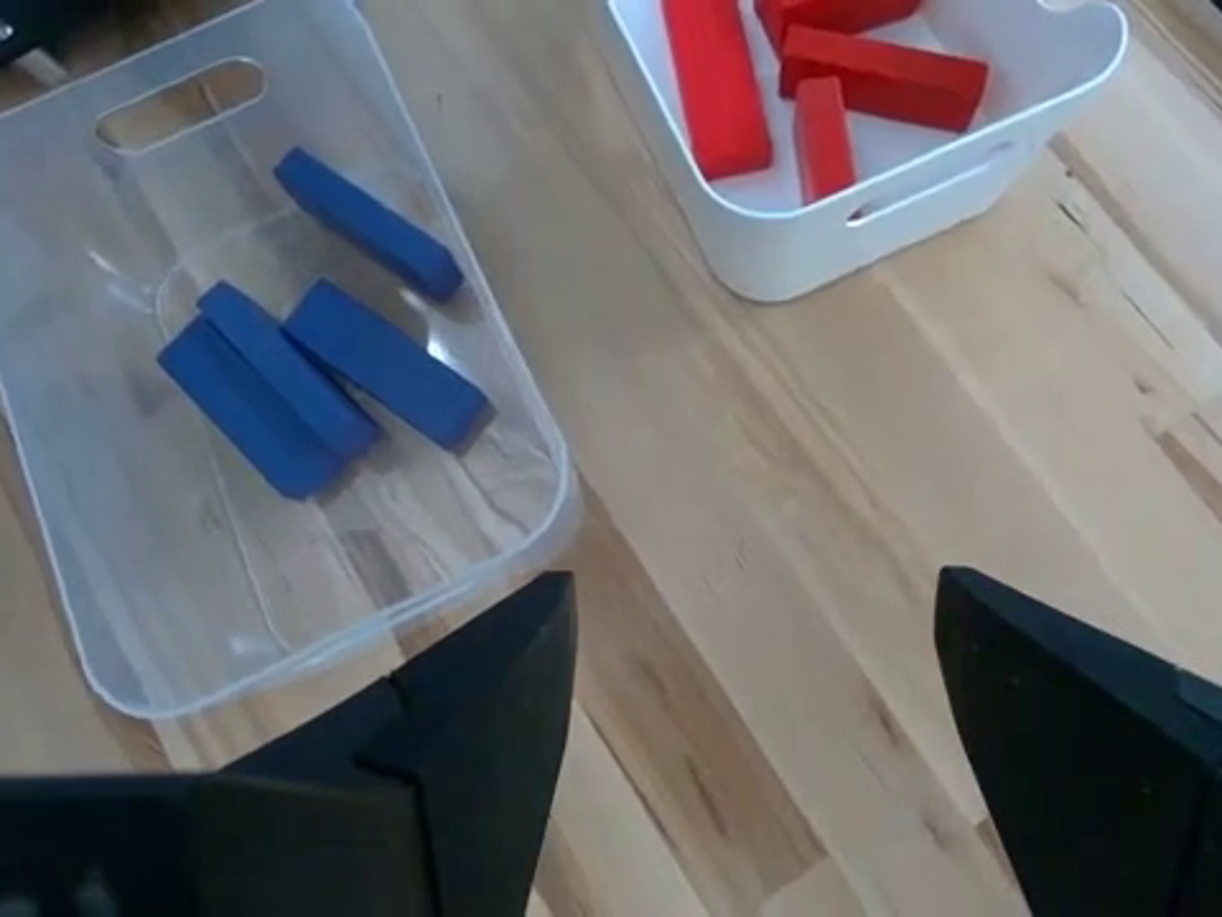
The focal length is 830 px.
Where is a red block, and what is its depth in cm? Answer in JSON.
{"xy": [907, 85], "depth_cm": 30.5}
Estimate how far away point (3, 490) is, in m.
0.311
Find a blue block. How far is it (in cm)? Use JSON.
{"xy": [334, 202], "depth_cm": 30.4}
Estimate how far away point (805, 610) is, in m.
0.290
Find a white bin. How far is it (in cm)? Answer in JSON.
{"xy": [782, 245], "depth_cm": 25.7}
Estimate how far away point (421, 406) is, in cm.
29.4
